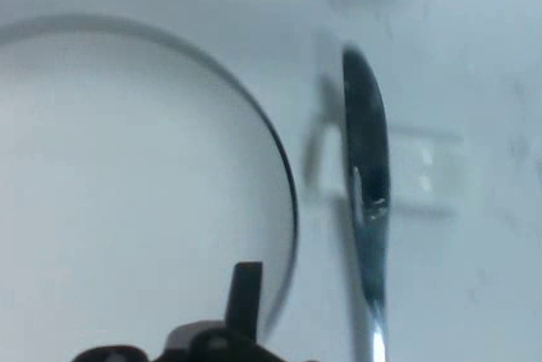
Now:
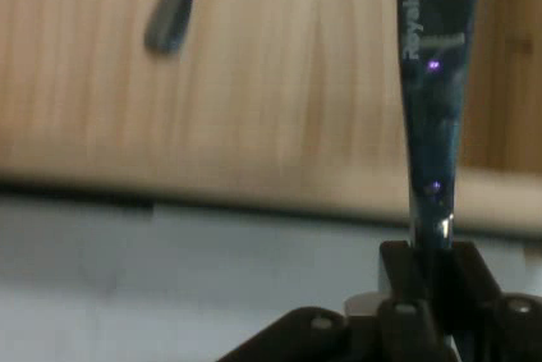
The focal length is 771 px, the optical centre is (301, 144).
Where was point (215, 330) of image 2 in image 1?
out of view
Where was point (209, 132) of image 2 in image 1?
out of view
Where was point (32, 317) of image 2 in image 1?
out of view
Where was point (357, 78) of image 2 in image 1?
out of view
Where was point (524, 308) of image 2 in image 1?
on the gripper
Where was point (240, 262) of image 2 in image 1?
out of view
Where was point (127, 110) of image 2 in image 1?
out of view
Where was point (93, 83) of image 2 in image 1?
out of view
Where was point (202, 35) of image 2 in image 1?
out of view
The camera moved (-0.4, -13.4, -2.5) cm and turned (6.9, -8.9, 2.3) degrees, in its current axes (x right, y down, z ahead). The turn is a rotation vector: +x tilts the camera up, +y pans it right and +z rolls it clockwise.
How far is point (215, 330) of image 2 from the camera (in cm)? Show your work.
In image 1: out of view, so can't triangulate
Depth ≈ 38.9 cm
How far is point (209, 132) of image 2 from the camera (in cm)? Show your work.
In image 1: out of view, so can't triangulate
Depth ≈ 40.1 cm
